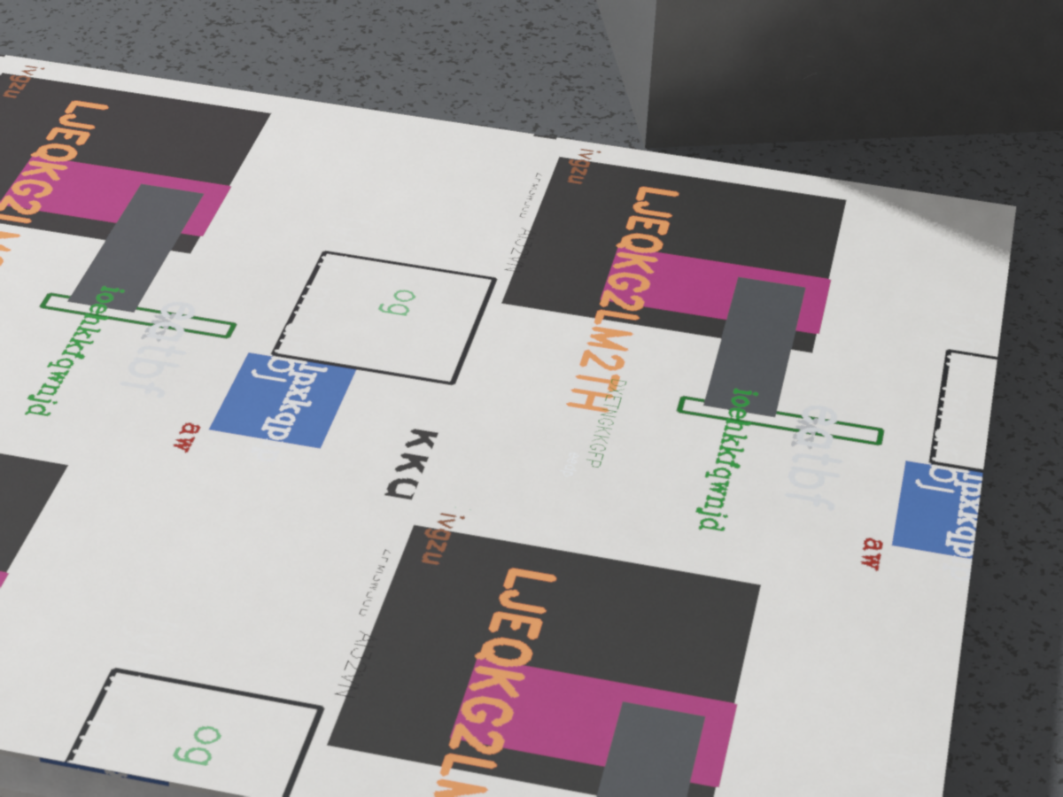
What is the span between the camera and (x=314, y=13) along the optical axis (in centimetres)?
52.2

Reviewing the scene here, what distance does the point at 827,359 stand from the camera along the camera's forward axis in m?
0.42

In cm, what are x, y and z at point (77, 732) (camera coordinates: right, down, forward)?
(-6.0, 4.4, 34.6)

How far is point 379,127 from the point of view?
1.542 ft

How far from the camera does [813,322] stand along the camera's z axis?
1.402 ft

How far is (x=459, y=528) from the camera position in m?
0.38

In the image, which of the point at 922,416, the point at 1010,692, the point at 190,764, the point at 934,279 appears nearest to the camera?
the point at 190,764

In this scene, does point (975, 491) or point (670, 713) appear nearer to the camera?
point (670, 713)

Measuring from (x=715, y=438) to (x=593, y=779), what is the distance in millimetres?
76

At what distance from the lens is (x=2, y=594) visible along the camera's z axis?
367 millimetres

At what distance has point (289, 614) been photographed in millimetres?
366

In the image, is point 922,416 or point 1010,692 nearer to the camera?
point 1010,692

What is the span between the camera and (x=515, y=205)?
0.45 m

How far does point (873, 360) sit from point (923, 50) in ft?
0.29

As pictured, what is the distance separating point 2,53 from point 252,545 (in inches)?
6.59

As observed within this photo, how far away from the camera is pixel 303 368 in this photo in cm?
41.2

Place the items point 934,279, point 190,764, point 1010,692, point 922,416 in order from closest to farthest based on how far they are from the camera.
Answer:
point 190,764 < point 1010,692 < point 922,416 < point 934,279

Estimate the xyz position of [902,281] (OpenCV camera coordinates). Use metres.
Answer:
(0.062, -0.020, 0.438)

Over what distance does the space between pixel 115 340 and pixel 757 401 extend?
0.10 meters

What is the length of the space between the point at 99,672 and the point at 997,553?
0.14 metres

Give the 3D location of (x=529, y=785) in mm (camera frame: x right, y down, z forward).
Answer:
(0, 51, 342)

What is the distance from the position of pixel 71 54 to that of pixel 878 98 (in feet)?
0.51

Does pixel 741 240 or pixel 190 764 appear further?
pixel 741 240
